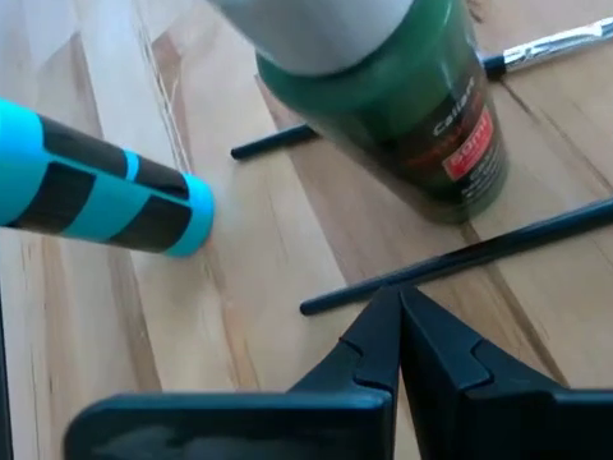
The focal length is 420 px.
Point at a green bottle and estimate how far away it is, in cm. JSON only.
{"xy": [369, 64], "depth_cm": 5.5}
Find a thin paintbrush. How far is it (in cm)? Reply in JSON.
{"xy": [604, 212], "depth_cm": 10.7}
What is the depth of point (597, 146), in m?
0.113
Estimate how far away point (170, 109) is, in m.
0.191
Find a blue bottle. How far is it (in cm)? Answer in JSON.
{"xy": [40, 179], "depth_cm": 11.0}
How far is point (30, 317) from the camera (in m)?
0.205
